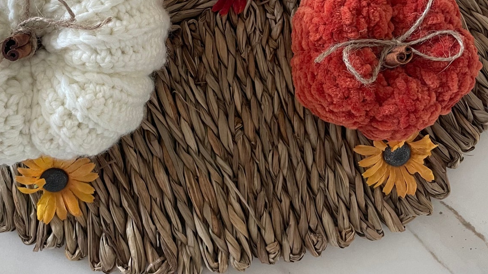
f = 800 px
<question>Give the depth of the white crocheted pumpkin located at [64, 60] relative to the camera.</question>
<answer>41.2 centimetres</answer>
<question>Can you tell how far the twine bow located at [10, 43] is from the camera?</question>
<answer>39.0 centimetres</answer>
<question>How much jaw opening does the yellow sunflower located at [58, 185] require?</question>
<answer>4.6 centimetres</answer>
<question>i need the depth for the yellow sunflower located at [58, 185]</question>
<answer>46.5 centimetres</answer>
